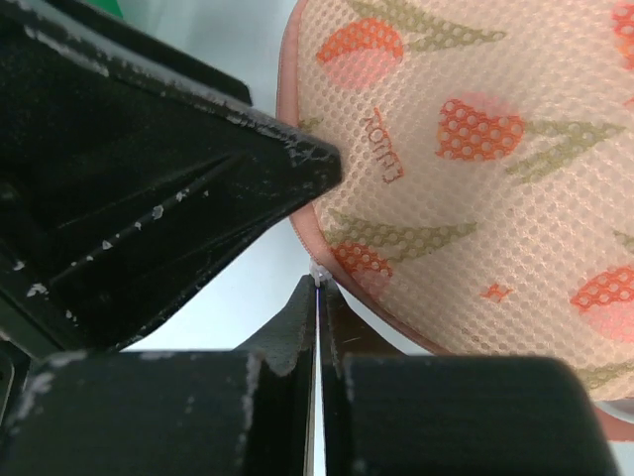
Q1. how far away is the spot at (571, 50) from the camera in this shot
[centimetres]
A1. 10.6 centimetres

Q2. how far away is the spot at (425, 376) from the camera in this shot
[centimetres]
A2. 3.1 centimetres

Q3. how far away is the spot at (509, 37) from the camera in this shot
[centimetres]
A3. 11.2 centimetres

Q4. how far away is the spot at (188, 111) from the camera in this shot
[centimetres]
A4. 8.9 centimetres

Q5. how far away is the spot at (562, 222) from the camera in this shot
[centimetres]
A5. 10.5 centimetres

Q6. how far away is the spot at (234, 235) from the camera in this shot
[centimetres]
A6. 11.2 centimetres

